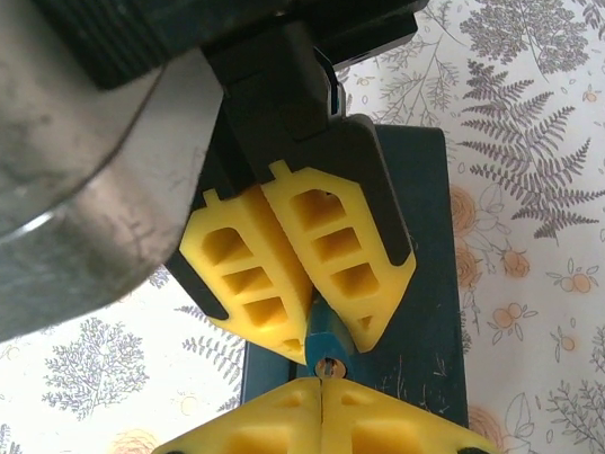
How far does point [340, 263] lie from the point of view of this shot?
Around 11.3 centimetres.
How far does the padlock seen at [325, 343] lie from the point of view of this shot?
Around 11.3 centimetres.
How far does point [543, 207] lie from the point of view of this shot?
Around 30.6 centimetres.
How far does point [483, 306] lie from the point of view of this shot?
Around 28.0 centimetres.
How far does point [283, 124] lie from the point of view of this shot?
Around 9.4 centimetres.
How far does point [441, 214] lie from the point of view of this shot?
Around 16.4 centimetres.
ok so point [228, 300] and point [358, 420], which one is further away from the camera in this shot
Point [228, 300] is the more distant one.
